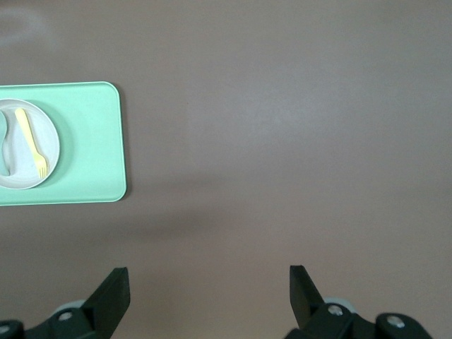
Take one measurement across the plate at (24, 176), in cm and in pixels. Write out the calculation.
Physical span ~ 18.9 cm
Opposite edges: (30, 102), (30, 188)
Span in pixels = 188 - 102 = 86 px
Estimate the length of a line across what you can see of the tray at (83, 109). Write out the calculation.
Physical span ~ 26.9 cm
Opposite edges: (59, 83), (63, 203)
Span in pixels = sqrt((63 - 59)**2 + (203 - 83)**2) = 120 px
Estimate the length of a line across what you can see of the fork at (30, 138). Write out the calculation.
Physical span ~ 16.0 cm
Opposite edges: (19, 108), (45, 177)
Span in pixels = sqrt((45 - 19)**2 + (177 - 108)**2) = 74 px
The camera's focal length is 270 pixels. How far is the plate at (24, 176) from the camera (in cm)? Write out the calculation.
Depth = focal length * physical span / span in pixels = 270 * 18.9 / 86 = 59.3 cm
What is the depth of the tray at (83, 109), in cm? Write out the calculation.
Depth = focal length * physical span / span in pixels = 270 * 26.9 / 120 = 60.5 cm
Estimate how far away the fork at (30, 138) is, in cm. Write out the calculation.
Depth = focal length * physical span / span in pixels = 270 * 16.0 / 74 = 58.4 cm
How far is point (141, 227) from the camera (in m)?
0.63
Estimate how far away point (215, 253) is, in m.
0.64
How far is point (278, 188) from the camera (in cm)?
62.1
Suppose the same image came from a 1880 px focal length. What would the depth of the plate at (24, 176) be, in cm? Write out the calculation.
Depth = focal length * physical span / span in pixels = 1880 * 18.9 / 86 = 413.2 cm
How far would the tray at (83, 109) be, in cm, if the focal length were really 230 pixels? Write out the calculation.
Depth = focal length * physical span / span in pixels = 230 * 26.9 / 120 = 51.6 cm
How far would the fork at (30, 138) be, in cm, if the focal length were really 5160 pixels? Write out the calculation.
Depth = focal length * physical span / span in pixels = 5160 * 16.0 / 74 = 1115.7 cm
